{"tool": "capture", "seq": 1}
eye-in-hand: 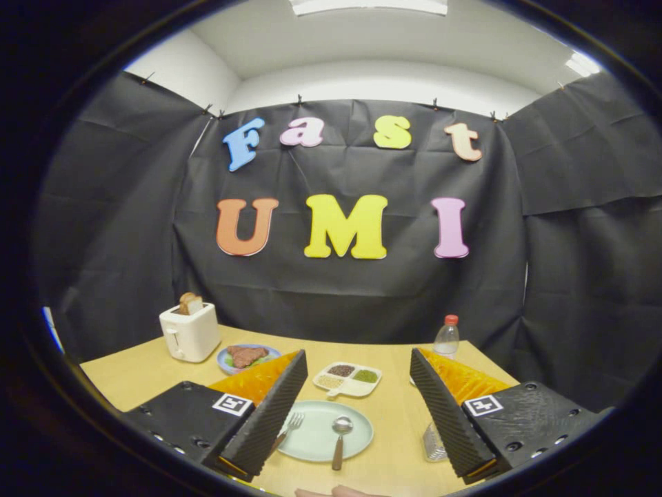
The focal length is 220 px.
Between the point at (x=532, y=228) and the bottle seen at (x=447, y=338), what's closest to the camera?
The bottle seen at (x=447, y=338)
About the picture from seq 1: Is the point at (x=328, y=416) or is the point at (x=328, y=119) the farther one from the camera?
The point at (x=328, y=119)
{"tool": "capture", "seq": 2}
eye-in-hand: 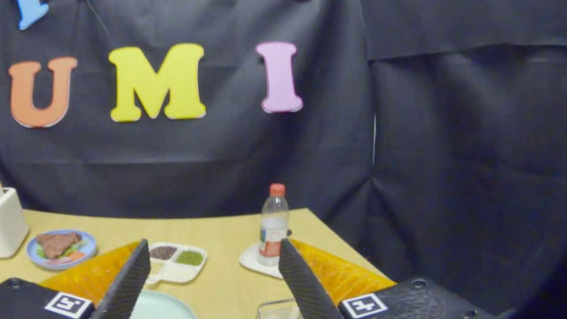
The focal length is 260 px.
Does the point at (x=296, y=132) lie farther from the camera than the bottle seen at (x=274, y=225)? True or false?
True
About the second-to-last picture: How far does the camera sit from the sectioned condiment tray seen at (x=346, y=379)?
18.9 in
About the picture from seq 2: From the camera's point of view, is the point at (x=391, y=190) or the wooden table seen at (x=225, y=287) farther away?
The point at (x=391, y=190)
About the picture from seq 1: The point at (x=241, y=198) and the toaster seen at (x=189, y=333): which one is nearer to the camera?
The toaster seen at (x=189, y=333)
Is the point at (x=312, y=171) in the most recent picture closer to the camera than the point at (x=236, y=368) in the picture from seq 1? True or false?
False
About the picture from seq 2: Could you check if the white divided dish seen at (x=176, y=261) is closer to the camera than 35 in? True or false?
True
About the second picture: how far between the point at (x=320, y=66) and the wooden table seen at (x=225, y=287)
38.1 in
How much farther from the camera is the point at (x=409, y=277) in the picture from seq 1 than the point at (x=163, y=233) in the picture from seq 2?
8.1 in
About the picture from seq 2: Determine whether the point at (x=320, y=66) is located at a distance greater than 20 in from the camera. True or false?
True
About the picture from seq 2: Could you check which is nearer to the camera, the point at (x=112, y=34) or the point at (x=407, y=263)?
The point at (x=112, y=34)
